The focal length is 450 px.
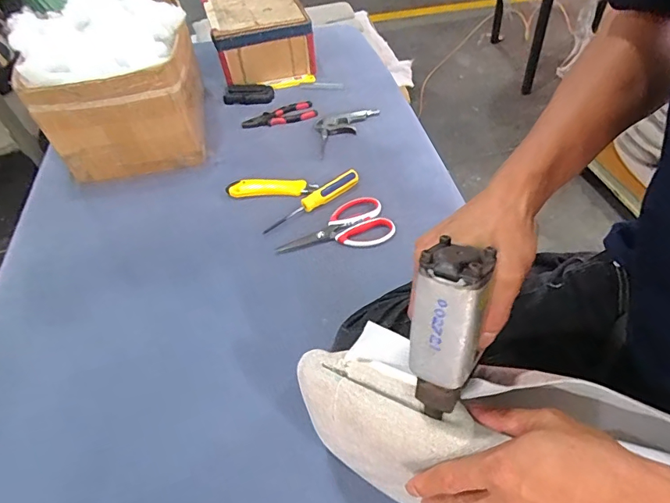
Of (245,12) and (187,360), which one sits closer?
(187,360)

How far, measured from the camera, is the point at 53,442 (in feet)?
1.81

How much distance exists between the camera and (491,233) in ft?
1.00

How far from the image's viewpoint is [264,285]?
2.224 feet

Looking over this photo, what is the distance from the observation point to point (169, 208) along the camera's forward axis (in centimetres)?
79.2

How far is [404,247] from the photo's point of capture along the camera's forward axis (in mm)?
699

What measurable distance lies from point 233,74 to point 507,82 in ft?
6.14

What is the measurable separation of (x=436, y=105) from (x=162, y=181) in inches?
72.08

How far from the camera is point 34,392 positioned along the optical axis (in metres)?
0.59

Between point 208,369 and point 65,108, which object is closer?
point 208,369

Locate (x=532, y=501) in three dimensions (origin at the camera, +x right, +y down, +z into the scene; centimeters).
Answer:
(12.2, 15.3, 26.9)

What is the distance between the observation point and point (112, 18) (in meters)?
0.83

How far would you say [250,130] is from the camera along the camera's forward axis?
37.03 inches

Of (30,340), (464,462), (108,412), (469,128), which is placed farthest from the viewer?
(469,128)

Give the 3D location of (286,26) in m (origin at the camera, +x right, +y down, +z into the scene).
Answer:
(-0.103, -0.494, 0.993)

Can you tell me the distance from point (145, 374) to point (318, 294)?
25.1 centimetres

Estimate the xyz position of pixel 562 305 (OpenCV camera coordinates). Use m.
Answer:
(0.236, 0.055, 0.452)

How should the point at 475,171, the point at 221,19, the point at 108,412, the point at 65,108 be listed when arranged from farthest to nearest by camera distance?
the point at 475,171 → the point at 221,19 → the point at 65,108 → the point at 108,412

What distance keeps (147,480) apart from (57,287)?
33.9 centimetres

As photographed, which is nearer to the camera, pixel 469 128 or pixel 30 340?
pixel 30 340

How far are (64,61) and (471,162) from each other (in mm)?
1606

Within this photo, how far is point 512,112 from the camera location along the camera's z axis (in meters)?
2.19

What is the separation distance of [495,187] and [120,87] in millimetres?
648
